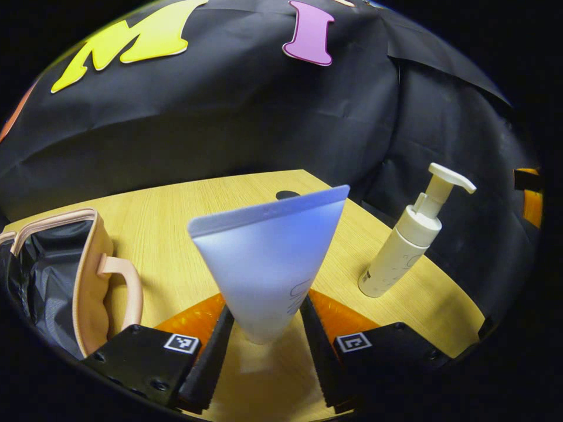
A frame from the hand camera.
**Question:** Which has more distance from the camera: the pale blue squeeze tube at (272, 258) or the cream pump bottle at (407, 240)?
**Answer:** the cream pump bottle

